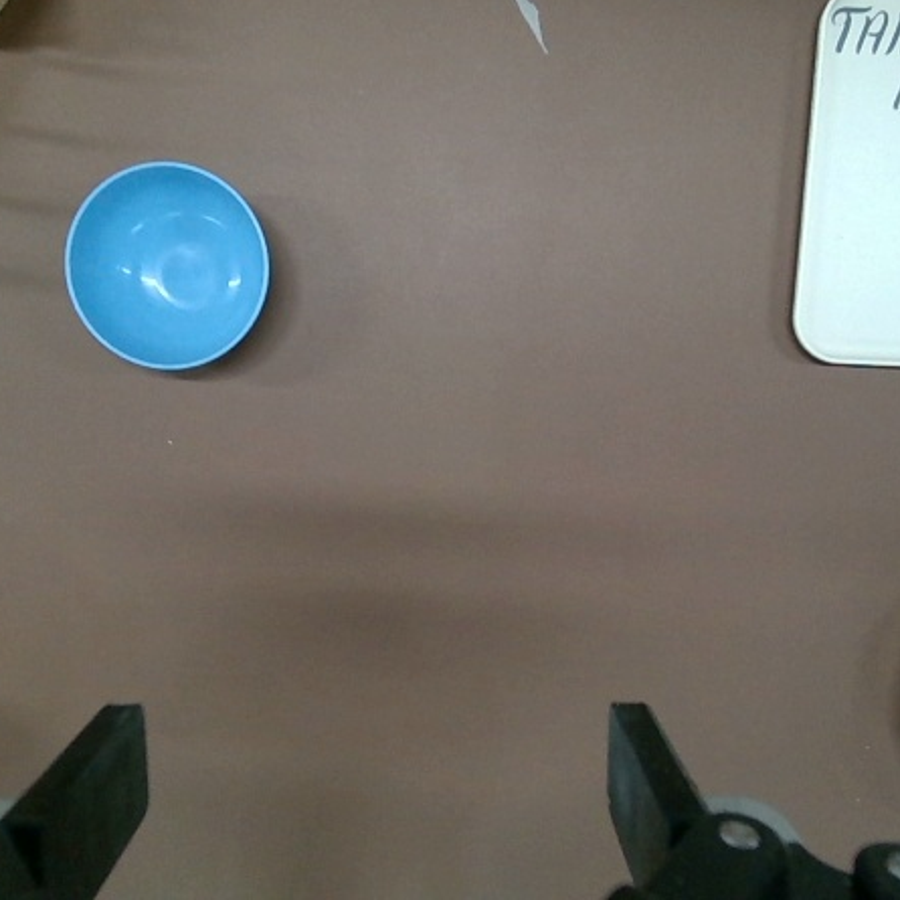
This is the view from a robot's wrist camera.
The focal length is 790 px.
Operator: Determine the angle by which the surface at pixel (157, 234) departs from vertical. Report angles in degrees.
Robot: 68 degrees.
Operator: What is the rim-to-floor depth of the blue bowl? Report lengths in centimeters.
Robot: 3.6 centimetres.
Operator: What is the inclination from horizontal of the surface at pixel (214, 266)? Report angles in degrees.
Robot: 10 degrees.
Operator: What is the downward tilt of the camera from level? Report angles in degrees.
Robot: 82 degrees.
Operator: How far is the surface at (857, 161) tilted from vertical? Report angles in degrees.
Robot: 90 degrees.
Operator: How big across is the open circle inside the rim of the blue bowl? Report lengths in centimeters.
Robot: 12.4 centimetres.
